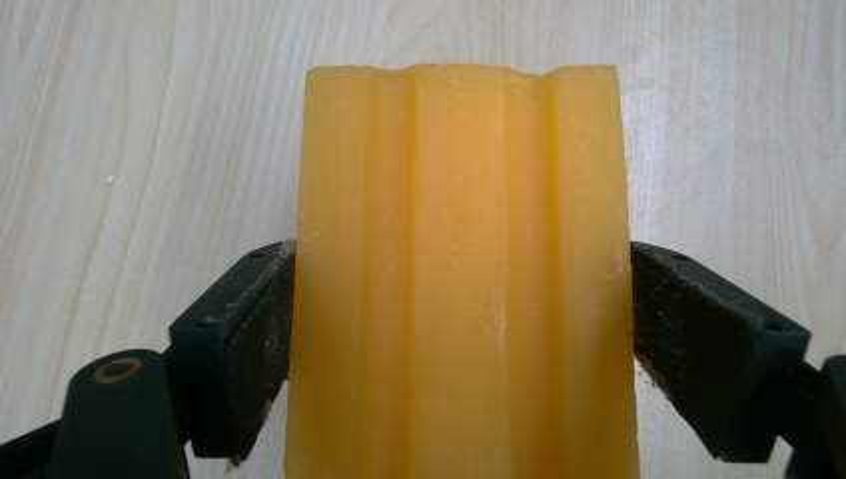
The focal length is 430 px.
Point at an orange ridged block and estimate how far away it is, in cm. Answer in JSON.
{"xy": [461, 378], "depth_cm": 7.7}
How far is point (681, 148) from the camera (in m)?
0.181
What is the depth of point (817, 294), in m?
0.170
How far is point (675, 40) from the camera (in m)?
0.187
